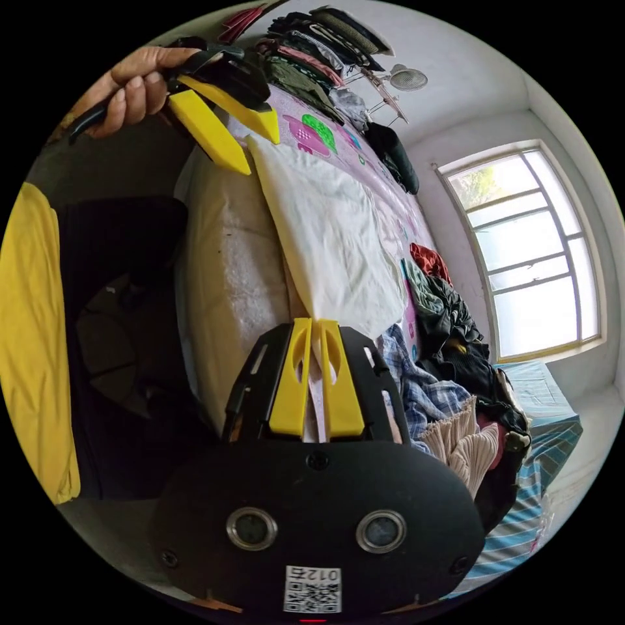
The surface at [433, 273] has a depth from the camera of 888 millimeters.
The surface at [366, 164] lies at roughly 598 millimeters from the camera.
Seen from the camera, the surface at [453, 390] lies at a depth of 423 millimeters.
